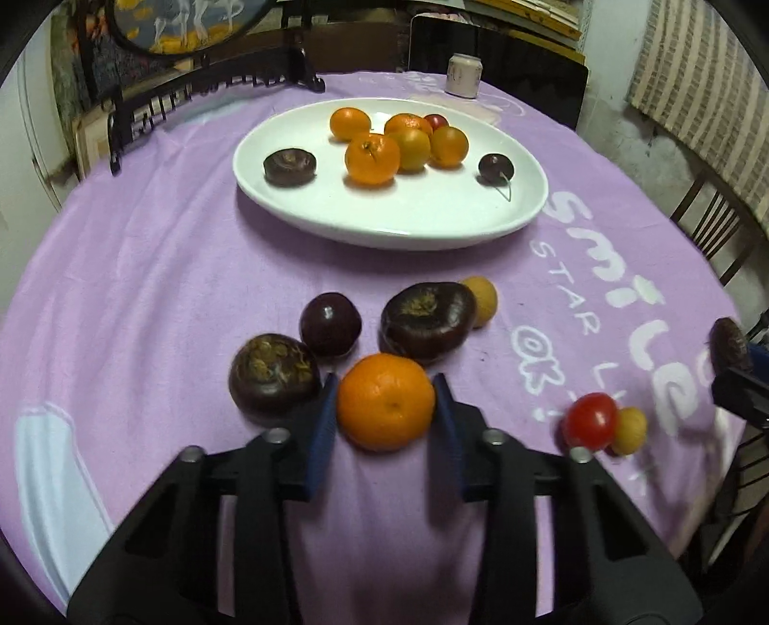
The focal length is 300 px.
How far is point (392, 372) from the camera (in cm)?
10.4
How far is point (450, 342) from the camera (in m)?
0.117
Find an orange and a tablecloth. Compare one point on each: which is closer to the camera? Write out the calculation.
Orange: at (385, 402), depth ~ 9.9 cm
Tablecloth: at (144, 269), depth ~ 15.4 cm
Comparison: 9.9 < 15.4
Closer: orange
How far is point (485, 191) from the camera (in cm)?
22.1
